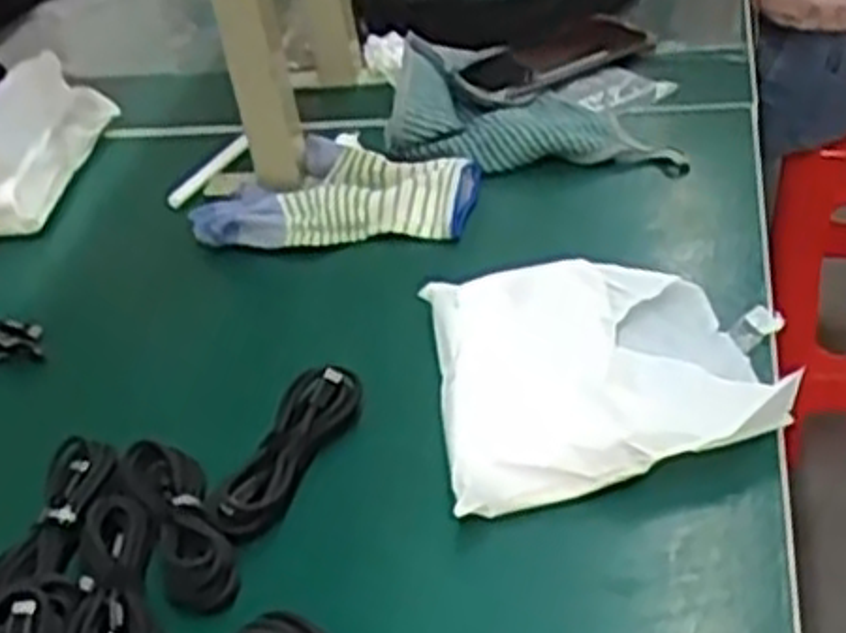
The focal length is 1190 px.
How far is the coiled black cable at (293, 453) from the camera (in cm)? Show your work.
Edge pixels: (350, 370), (225, 534)
Actual size ≈ 10.3 cm
Apparent size = √((350 − 225)² + (534 − 370)²) = 206 px
Distance from the camera = focal length × actual size ÷ apparent size = 1190 × 10.3 ÷ 206 = 59.5 cm
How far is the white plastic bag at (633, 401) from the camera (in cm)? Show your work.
Edge pixels: (444, 431), (800, 370)
Actual size ≈ 19.1 cm
Apparent size = √((800 − 444)² + (431 − 370)²) = 361 px
Distance from the camera = focal length × actual size ÷ apparent size = 1190 × 19.1 ÷ 361 = 63.0 cm
